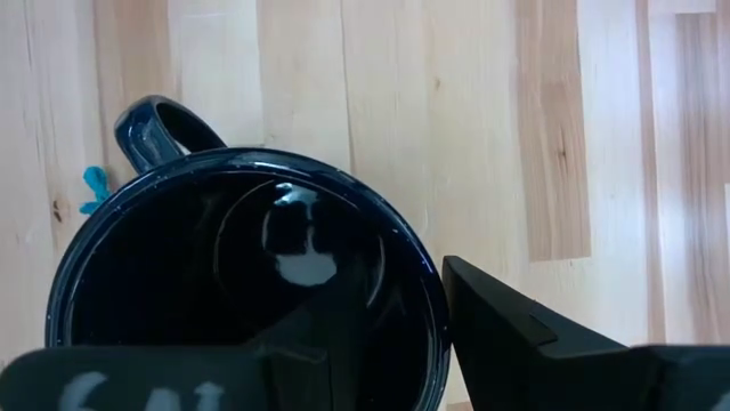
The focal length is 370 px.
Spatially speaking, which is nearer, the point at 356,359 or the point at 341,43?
the point at 356,359

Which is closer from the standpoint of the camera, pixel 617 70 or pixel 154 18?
pixel 154 18

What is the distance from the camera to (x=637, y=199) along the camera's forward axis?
0.20 metres

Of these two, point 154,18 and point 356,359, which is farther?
point 154,18

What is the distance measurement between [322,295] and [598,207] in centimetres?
18.6

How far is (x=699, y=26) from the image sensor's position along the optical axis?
20.6 centimetres

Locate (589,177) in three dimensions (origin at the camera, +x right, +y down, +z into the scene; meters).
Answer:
(0.121, -0.017, 0.202)

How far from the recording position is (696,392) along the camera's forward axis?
0.117 feet

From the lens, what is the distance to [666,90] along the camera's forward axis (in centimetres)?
20.5

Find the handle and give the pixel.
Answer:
(161, 123)

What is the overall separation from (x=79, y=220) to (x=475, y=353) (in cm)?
19.2

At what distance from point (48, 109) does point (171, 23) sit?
0.07 m

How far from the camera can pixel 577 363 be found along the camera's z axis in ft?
0.16

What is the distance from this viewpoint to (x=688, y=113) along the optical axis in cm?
20.7

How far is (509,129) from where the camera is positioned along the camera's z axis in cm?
19.7

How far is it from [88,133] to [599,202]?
0.27 metres

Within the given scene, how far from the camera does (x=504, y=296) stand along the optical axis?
0.08m

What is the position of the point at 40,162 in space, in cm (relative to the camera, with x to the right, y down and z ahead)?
(-15.7, -2.2, 17.5)
